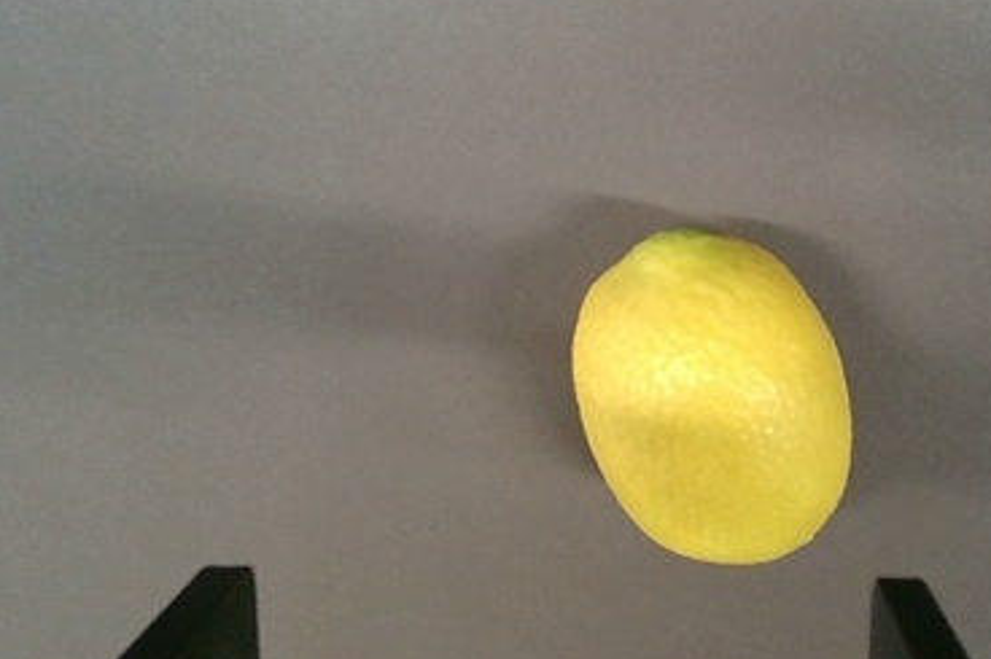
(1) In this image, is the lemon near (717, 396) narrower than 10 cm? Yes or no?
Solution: yes
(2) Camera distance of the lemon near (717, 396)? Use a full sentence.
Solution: The z-distance from the camera to the lemon near (717, 396) is 8.8 in.
